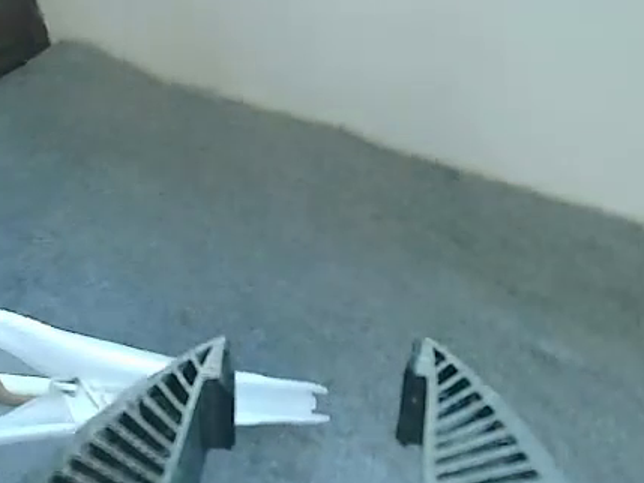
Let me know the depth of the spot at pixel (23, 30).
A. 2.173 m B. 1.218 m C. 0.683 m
C. 0.683 m
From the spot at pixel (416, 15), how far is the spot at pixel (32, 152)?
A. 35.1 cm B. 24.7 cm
A. 35.1 cm
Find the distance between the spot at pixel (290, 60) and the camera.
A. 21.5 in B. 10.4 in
A. 21.5 in
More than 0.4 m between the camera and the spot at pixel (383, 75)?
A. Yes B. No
A. Yes
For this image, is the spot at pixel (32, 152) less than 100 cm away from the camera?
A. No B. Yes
B. Yes
